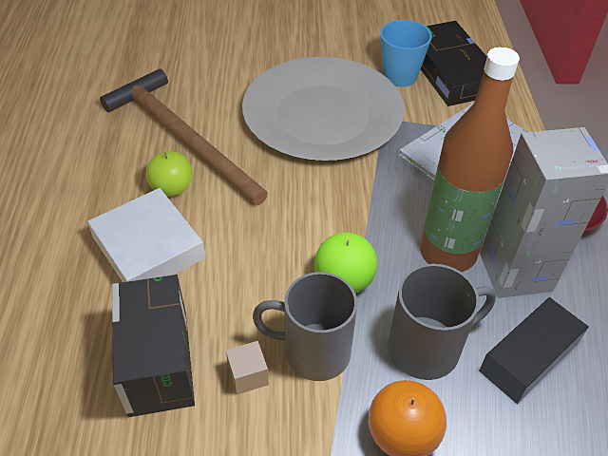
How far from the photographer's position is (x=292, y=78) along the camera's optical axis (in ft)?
3.572

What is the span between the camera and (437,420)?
65.1cm

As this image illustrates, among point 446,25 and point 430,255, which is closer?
point 430,255

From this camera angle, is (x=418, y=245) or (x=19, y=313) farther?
(x=418, y=245)

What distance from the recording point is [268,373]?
0.753 metres

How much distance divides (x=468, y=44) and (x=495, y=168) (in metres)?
0.475

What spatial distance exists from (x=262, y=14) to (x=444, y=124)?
0.432 meters

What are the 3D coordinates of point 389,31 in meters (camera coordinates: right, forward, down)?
(0.138, 1.079, -0.319)

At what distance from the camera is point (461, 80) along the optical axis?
3.429 feet

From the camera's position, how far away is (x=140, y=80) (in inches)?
41.61

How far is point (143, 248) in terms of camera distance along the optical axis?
2.708ft

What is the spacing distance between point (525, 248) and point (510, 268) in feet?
0.121

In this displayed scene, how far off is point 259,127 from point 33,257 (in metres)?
0.369

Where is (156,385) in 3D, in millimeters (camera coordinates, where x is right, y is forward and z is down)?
(-151, 675, 160)

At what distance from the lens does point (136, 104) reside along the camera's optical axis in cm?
105.8

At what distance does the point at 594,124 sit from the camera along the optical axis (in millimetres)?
2431

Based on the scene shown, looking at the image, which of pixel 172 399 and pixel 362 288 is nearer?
pixel 172 399
